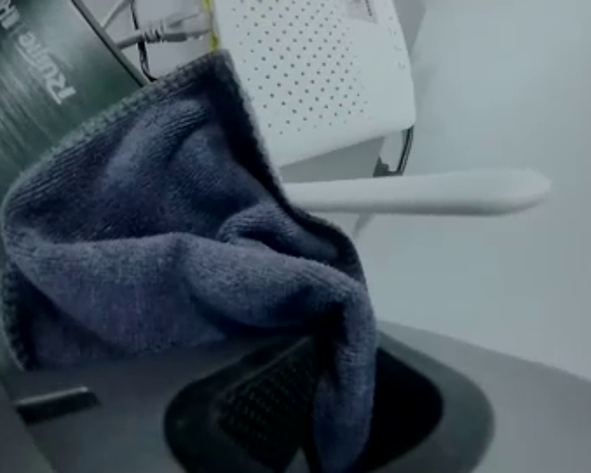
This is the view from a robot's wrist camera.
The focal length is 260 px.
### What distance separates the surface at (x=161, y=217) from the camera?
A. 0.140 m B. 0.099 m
B. 0.099 m

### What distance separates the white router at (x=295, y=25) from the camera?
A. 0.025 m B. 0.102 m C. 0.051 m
B. 0.102 m

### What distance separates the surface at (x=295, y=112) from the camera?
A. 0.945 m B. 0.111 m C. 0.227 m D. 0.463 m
B. 0.111 m

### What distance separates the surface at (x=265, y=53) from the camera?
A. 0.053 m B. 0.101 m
B. 0.101 m

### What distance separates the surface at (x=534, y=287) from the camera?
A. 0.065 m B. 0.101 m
B. 0.101 m

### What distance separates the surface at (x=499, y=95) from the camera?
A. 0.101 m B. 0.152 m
B. 0.152 m

